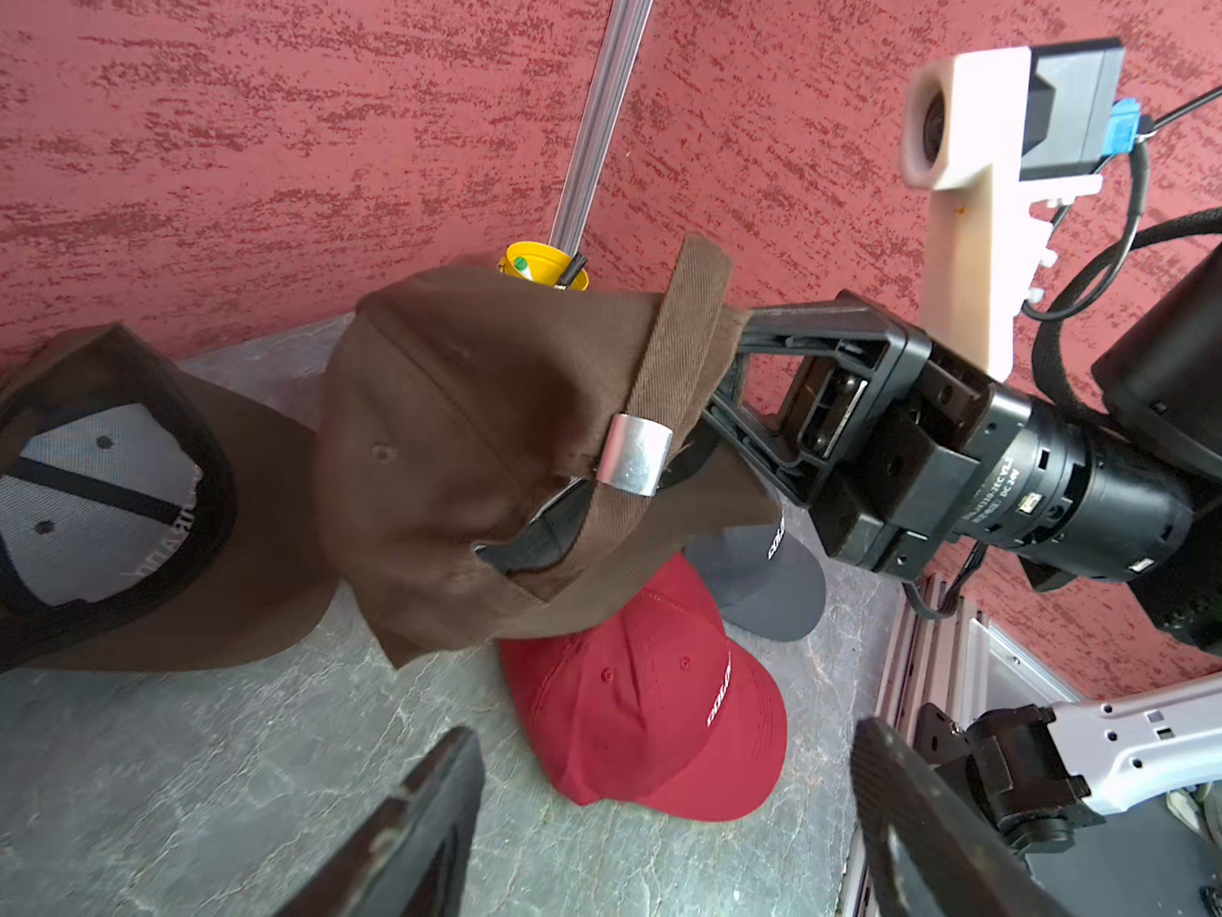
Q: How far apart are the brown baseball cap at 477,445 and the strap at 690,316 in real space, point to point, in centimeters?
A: 7.8 cm.
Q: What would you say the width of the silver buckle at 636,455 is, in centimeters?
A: 1.8 cm.
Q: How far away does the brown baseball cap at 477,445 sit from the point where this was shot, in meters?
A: 0.166 m.
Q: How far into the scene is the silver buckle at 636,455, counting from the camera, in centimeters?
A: 14.4 cm.
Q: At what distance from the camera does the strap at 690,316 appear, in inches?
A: 6.0 in.
